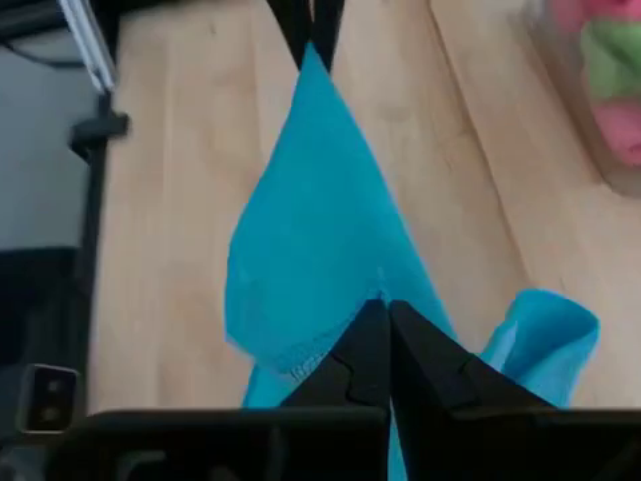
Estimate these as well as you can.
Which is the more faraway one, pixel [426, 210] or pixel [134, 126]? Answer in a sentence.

Comparing pixel [426, 210] with pixel [134, 126], the object at greater depth is pixel [134, 126].

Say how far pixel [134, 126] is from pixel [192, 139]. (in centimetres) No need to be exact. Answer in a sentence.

The estimated distance from pixel [192, 139] to pixel [134, 126] is 7 centimeters.

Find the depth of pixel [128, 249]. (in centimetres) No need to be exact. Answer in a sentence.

Looking through the camera, pixel [128, 249] is about 38 centimeters away.

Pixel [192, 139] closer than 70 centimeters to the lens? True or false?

true

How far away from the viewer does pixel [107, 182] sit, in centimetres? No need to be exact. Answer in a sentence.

The camera's distance to pixel [107, 182] comes out to 42 centimeters.

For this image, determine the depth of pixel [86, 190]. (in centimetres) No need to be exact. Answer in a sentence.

From the viewpoint of this photo, pixel [86, 190] is 42 centimeters away.

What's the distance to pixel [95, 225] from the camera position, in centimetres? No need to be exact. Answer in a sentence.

Seen from the camera, pixel [95, 225] lies at a depth of 40 centimeters.

